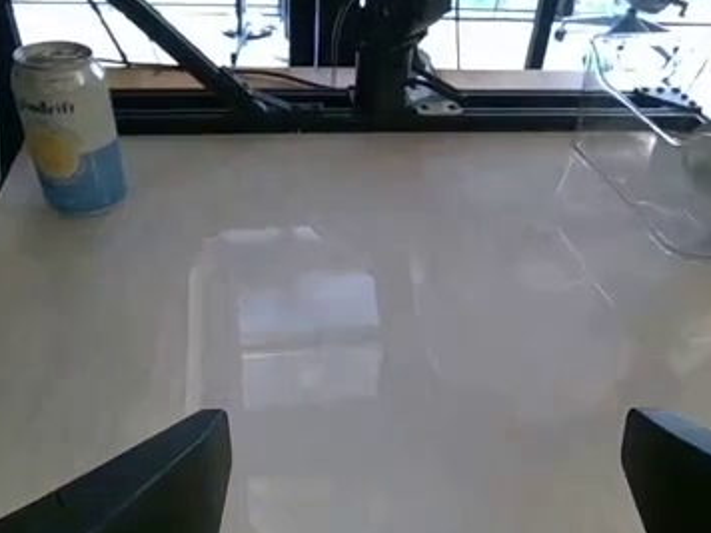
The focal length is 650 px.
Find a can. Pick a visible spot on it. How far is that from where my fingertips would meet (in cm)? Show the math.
Where the fingertips would meet: pixel (437, 434), depth ~ 10.9 cm
Can: pixel (56, 74), depth ~ 46.3 cm
Forward = object depth - fingertip depth = 46.3 - 10.9 = 35.4 cm
Right of the fingertips ~ -23.9 cm
Down from the fingertips ~ -19.8 cm
Total distance = sqrt(forward**2 + right**2 + down**2) = sqrt(35.4**2 + (-23.9)**2 + (-19.8)**2) = 47.1 cm
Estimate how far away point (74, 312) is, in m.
0.448
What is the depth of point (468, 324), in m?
0.470
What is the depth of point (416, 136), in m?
0.692
